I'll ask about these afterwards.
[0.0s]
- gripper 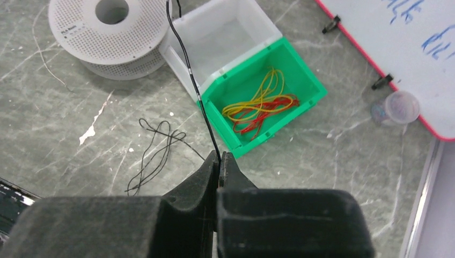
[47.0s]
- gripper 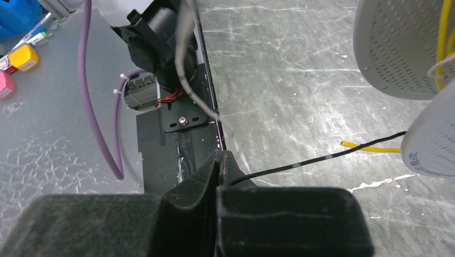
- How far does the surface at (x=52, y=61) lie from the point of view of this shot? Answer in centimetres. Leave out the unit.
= 46.8
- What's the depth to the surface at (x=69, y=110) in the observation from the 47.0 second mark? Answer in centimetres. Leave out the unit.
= 40.9
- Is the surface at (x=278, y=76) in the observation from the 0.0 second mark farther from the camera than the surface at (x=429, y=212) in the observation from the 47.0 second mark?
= Yep
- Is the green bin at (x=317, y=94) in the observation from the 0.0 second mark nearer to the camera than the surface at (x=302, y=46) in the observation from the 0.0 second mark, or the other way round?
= green bin at (x=317, y=94) in the observation from the 0.0 second mark
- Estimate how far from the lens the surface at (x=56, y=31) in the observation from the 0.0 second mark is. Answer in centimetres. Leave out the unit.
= 37.2
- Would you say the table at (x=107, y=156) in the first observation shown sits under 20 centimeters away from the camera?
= Nope
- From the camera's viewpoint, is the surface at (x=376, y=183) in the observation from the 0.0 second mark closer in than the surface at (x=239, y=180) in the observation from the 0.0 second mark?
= Nope
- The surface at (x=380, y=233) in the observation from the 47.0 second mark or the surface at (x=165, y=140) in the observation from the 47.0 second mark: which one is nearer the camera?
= surface at (x=380, y=233) in the observation from the 47.0 second mark
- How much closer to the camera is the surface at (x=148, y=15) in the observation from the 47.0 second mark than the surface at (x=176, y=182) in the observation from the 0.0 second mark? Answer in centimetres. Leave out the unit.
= 15.6
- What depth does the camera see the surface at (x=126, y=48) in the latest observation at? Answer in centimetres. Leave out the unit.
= 44.5
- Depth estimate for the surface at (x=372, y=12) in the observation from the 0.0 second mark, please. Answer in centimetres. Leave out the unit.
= 42.3
